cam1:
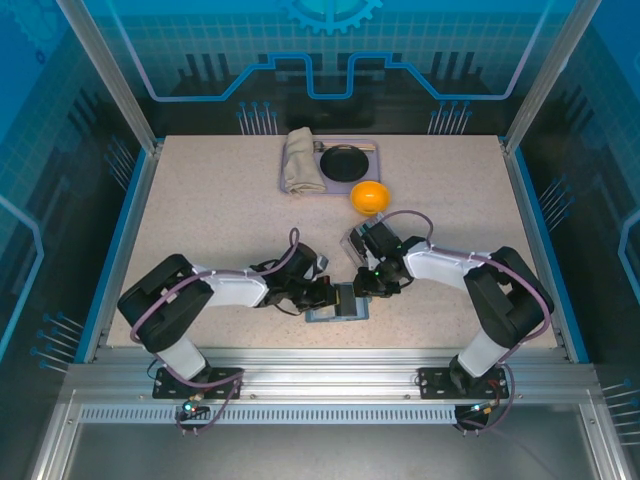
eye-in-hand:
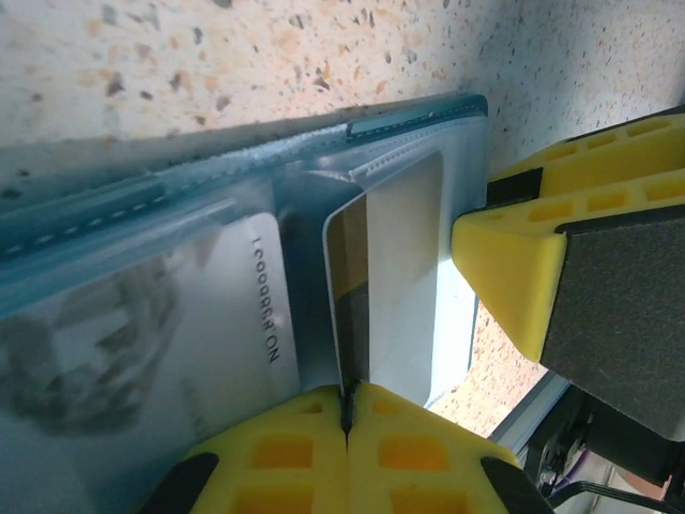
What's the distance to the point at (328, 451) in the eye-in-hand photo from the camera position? ~6.4 centimetres
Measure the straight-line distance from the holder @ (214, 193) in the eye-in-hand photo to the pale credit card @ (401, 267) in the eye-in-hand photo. ~5.6 centimetres
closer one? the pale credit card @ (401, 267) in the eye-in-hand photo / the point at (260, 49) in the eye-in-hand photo The point at (260, 49) in the eye-in-hand photo
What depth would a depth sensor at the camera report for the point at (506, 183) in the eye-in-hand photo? ~13.1 centimetres
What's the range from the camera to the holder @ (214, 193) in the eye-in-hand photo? ~6.9 centimetres
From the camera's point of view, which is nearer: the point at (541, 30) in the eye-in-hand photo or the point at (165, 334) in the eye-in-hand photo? The point at (165, 334) in the eye-in-hand photo
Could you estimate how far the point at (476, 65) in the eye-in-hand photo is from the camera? ~12.0 centimetres
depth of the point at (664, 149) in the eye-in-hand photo ~11.3 centimetres
